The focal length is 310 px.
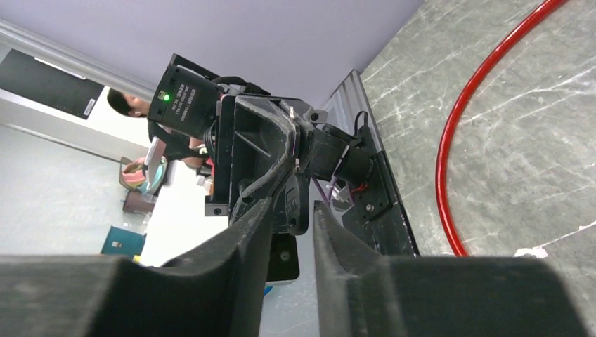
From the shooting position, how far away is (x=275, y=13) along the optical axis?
2.052 feet

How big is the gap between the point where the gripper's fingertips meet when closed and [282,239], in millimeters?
127

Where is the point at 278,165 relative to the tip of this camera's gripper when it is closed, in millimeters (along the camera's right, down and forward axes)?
(-7, -20, 9)

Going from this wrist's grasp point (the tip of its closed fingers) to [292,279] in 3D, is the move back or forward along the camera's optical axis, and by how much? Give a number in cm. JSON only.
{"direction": "forward", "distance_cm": 10.8}

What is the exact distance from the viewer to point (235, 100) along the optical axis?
0.649ft

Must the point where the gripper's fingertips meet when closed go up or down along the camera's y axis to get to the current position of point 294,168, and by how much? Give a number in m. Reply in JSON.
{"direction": "up", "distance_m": 0.018}

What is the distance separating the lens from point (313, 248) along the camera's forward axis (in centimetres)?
62.6

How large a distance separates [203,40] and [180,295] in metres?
0.705

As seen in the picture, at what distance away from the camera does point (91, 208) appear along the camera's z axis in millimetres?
2666

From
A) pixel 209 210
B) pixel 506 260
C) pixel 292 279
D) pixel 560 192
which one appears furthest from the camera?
pixel 560 192

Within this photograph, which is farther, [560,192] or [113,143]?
[113,143]

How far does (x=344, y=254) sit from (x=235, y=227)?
4.1 centimetres

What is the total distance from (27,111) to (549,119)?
139.07 inches

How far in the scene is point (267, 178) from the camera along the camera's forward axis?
170mm

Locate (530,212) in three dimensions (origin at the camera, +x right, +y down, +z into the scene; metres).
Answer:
(0.239, 0.048, 0.316)

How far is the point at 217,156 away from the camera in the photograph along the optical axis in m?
0.219

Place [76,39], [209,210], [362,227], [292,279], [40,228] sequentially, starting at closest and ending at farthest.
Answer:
[209,210]
[292,279]
[362,227]
[76,39]
[40,228]

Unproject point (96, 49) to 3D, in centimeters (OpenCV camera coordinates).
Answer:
(-44.9, -25.5, 65.4)

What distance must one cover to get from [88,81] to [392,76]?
0.800 m

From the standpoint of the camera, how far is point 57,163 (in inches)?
107.22

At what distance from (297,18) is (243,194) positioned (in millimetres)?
547

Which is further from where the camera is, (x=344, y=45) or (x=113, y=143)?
(x=113, y=143)

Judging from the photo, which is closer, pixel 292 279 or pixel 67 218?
pixel 292 279

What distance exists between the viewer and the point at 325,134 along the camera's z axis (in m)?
0.476

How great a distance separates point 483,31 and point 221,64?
52.4 centimetres

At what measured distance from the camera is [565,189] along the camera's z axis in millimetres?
298

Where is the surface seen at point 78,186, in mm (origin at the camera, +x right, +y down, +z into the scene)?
(-2023, 174, 2713)
